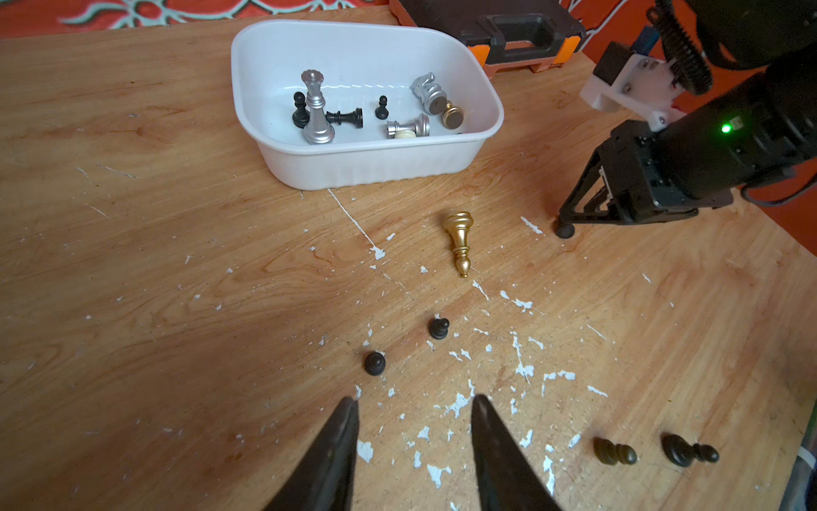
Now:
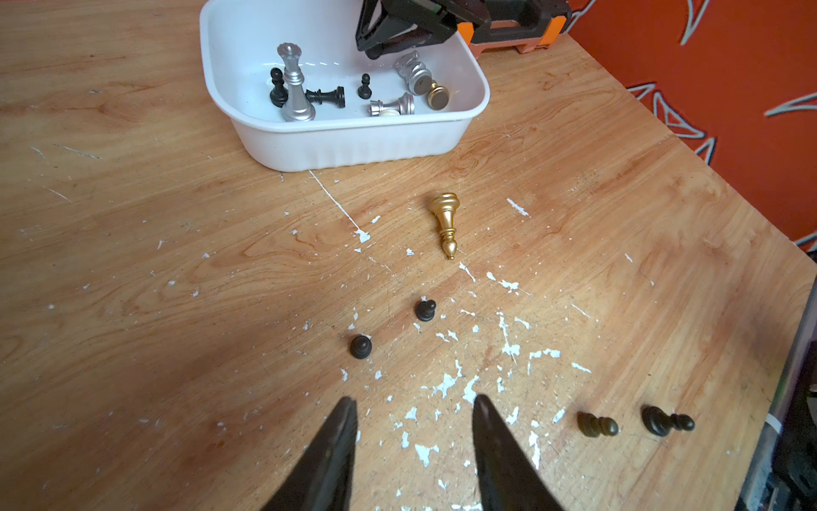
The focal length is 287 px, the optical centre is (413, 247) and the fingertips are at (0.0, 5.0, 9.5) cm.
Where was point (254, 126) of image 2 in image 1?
[277, 149]
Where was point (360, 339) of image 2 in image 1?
[374, 356]
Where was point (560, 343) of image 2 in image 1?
[575, 365]
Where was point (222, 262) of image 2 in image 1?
[244, 277]
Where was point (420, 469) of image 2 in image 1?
[432, 490]
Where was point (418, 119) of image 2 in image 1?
[433, 140]
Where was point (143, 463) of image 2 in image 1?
[166, 471]
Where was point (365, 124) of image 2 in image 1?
[382, 146]
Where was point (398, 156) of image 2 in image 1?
[413, 174]
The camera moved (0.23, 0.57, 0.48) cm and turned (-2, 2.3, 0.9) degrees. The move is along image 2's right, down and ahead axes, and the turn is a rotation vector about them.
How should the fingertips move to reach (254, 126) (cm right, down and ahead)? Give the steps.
Match in image 1: (277, 149)
Lens distortion: small, but non-square pixels can throw off triangulation
Depth by eye: about 20.2 cm
Right of the camera: about -11.2 cm
Down from the camera: about -8.0 cm
Offset = (right, down, depth) - fingertips = (-11.2, -8.0, 20.2) - (0.0, 5.0, 9.5) = (-11.2, -13.0, 10.7) cm
Would closing now pinch that exact spot? no
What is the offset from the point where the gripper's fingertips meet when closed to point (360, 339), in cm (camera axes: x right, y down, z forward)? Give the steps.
Match in image 1: (374, 356)
Lens distortion: small
With the camera's turn undone = (374, 356) rotated by (2, -2.3, -0.9) degrees = (364, 346)
Shift in y = 346 - 339 = 7 px, too small to triangulate
Depth by eye: about 20.9 cm
Right of the camera: about -3.8 cm
Down from the camera: about 6.3 cm
Offset = (right, down, depth) - fingertips = (-3.8, 6.3, 20.9) - (0.0, 5.0, 9.5) = (-3.8, 1.3, 11.4) cm
Would closing now pinch that exact spot? no
